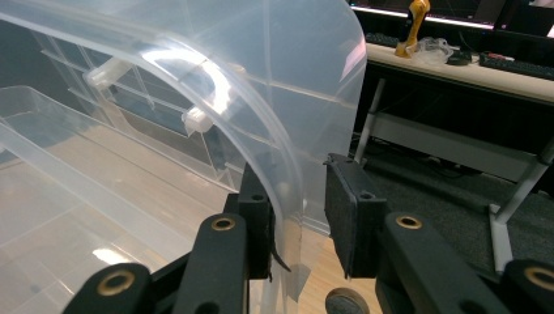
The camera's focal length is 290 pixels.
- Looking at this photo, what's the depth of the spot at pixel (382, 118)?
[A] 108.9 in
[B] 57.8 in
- [B]
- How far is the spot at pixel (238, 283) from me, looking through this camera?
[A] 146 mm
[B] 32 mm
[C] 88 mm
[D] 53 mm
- [D]
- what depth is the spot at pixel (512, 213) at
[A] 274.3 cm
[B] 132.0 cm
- [B]
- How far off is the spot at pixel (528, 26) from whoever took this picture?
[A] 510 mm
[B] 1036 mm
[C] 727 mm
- [B]
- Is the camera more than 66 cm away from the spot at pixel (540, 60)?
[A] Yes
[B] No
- [A]
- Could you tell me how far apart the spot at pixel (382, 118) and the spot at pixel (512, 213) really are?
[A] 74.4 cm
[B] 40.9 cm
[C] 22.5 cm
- [A]
